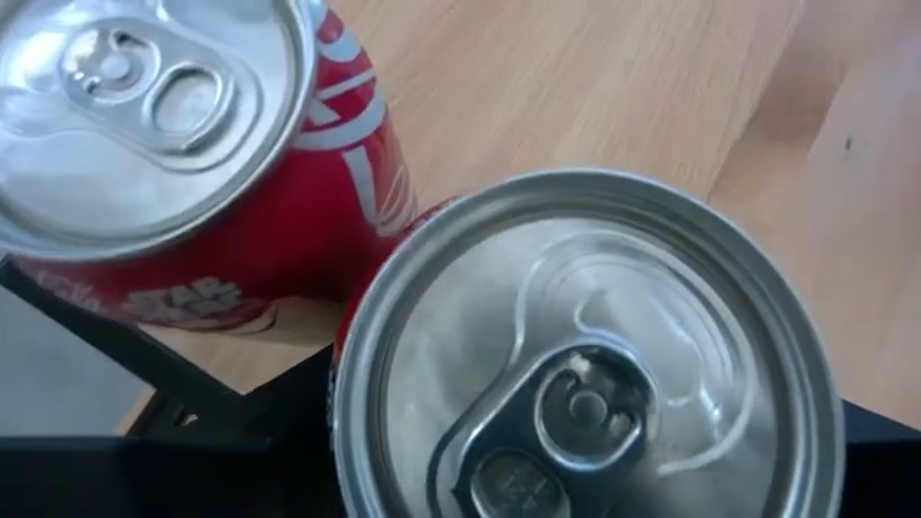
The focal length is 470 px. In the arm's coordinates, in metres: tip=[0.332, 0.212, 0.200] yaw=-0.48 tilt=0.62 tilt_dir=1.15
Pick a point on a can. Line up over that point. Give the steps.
Can: at (583, 373)
Spot straight below the gripper: (507, 344)
Error right in the picture ≈ 0.008 m
Error up in the picture ≈ -0.008 m
Picture right, in the arm's axes = (cos(yaw), sin(yaw)) = (cos(-0.48), sin(-0.48)) = (0.887, -0.462)
Picture up, in the arm's axes = (-sin(yaw), cos(yaw)) = (0.462, 0.887)
Move = error right · picture right + error up · picture up = 0.008 · (0.887, -0.462) + (-0.008) · (0.462, 0.887) = (0.003, -0.011) m
New position = tip + move = (0.332, 0.212) + (0.003, -0.011) = (0.335, 0.201) m
Distance to move = √(0.003² + (-0.011)²) = 0.011 m
Lined up before the move (within 0.02 m)? 0.011 < 0.02, so yes
